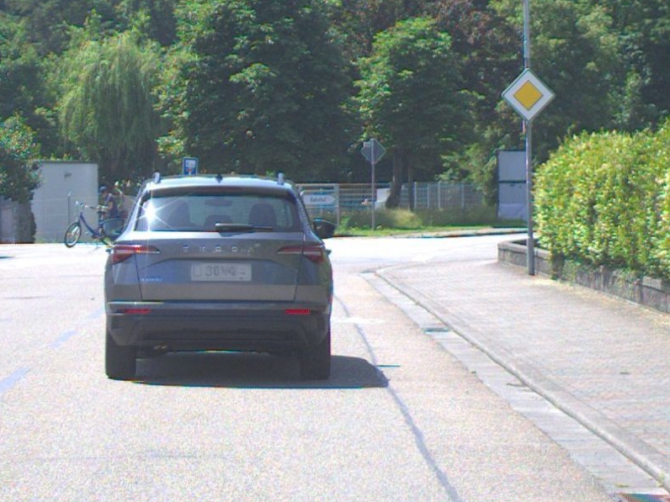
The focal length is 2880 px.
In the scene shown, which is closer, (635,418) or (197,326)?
(635,418)

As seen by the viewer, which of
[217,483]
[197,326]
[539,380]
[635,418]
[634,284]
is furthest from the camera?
[634,284]

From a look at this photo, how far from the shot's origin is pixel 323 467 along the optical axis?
1555 cm

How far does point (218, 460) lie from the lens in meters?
15.8

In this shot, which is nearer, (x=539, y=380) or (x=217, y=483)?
(x=217, y=483)

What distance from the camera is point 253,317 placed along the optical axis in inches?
847

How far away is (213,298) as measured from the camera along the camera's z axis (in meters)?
21.6

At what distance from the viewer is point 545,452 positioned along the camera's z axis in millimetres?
16489

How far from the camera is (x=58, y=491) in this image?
46.4 ft

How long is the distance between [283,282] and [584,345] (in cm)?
590

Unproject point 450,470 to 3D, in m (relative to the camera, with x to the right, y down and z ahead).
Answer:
(0.62, 1.17, 15.45)

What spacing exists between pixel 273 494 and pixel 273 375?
8.70 metres

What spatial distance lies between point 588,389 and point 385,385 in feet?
5.32

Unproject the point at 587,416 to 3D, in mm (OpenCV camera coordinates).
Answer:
(1698, 1107, 19449)

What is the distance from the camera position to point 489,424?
60.7ft

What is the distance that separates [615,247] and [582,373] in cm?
1313

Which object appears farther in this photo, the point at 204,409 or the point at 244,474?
the point at 204,409

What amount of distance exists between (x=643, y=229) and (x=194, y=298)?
506 inches

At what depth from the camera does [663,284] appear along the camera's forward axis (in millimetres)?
33134

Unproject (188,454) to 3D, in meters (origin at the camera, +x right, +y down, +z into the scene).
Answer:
(-0.81, 1.13, 16.03)

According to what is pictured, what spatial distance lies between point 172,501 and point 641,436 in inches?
172

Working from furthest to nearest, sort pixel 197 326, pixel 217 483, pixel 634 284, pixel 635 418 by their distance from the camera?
pixel 634 284, pixel 197 326, pixel 635 418, pixel 217 483

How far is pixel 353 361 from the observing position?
24465 millimetres
